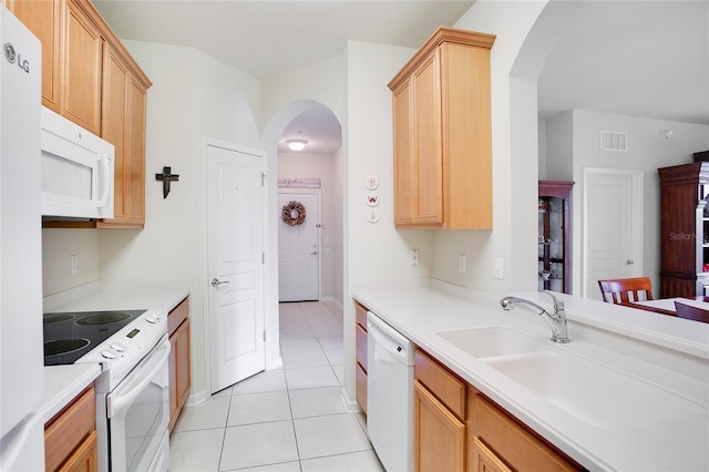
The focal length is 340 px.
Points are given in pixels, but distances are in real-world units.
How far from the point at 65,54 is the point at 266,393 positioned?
2495 millimetres

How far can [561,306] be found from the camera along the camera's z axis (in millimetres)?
1354

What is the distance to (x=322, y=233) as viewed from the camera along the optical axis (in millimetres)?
6484

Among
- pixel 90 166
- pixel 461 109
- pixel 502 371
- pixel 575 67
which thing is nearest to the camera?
pixel 502 371

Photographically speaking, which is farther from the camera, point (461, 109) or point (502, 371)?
point (461, 109)

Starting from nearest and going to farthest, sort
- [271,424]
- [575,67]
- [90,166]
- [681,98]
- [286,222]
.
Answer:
[90,166] → [271,424] → [575,67] → [681,98] → [286,222]

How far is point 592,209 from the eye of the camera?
13.4ft

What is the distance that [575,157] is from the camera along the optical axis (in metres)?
4.05

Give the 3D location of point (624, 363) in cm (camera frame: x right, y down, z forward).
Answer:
(90, 43, 115)

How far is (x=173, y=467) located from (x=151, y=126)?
7.36 ft

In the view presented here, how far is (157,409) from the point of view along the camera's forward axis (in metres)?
1.65

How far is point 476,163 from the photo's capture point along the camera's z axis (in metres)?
1.91

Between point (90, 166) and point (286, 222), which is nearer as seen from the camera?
point (90, 166)

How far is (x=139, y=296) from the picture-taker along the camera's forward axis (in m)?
2.27

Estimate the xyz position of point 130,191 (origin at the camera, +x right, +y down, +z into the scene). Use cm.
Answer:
(-145, -29, 221)

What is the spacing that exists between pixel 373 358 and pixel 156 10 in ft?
8.32

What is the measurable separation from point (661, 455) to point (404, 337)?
3.19 feet

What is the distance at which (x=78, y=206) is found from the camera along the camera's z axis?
147 centimetres

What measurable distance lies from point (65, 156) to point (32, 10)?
0.55 meters

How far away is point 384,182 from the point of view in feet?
8.44

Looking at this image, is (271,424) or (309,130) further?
(309,130)

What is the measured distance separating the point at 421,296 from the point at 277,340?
68.0 inches

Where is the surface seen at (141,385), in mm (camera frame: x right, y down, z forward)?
(-862, 602, 1389)
